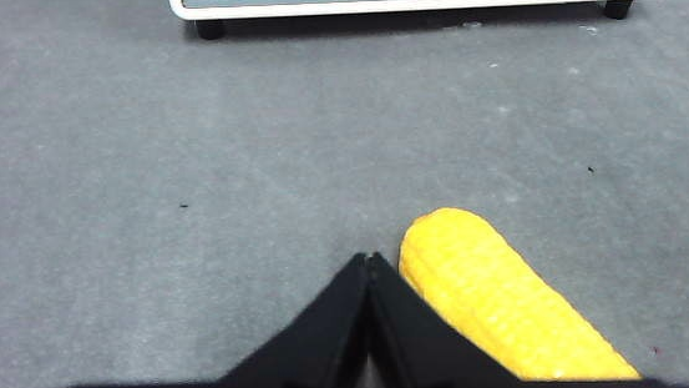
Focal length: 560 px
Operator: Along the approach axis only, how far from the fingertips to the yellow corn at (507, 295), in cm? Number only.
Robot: 6
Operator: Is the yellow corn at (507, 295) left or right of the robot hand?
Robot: right
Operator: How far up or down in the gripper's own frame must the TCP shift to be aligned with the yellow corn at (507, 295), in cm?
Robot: down 4
